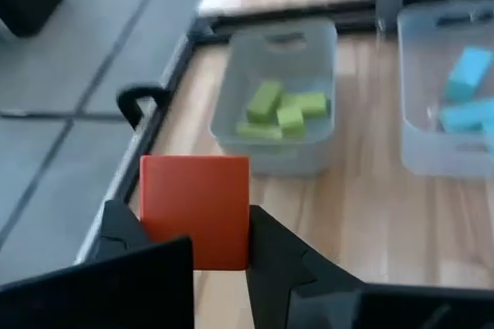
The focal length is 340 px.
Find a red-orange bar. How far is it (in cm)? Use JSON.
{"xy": [195, 186], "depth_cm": 9.3}
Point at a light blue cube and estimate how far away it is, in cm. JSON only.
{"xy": [470, 69], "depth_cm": 37.7}
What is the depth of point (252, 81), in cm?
50.5
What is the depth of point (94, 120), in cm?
209.7
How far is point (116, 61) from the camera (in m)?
2.41
